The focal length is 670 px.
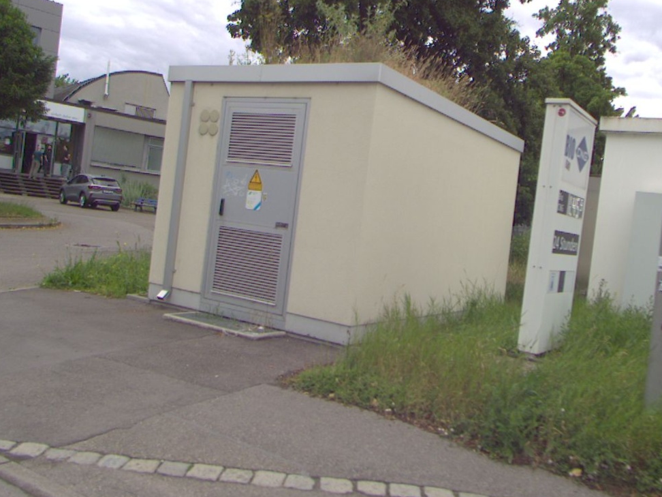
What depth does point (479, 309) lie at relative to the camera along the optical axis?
7484 millimetres

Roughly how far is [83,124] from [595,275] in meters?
36.1

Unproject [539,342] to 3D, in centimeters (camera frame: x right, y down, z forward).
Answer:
(183, 79, 580)

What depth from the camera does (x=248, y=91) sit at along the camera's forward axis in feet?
25.4

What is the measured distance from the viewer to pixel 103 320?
23.9 feet

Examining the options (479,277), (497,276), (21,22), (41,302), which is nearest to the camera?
(41,302)

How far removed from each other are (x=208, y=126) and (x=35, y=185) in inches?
1312

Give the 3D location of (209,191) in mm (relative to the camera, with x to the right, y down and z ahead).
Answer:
(-1431, -646, 8053)

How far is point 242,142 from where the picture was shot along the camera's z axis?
7785mm

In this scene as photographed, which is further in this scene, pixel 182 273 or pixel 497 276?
pixel 497 276

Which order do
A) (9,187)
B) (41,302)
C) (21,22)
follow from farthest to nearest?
(9,187) → (21,22) → (41,302)

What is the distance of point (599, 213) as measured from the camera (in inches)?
403

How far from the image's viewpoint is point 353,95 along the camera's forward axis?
6.98 m

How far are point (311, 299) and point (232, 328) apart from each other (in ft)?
2.91

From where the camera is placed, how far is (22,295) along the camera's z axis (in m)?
8.47

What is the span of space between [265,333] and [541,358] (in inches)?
112

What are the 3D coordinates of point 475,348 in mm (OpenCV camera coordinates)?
(1083, 715, 4970)

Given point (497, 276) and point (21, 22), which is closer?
point (497, 276)

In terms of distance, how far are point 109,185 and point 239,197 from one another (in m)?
27.8

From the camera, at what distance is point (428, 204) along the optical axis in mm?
8122

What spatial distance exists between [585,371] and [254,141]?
4466 mm

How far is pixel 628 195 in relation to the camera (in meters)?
10.1

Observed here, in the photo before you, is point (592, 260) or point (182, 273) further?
point (592, 260)
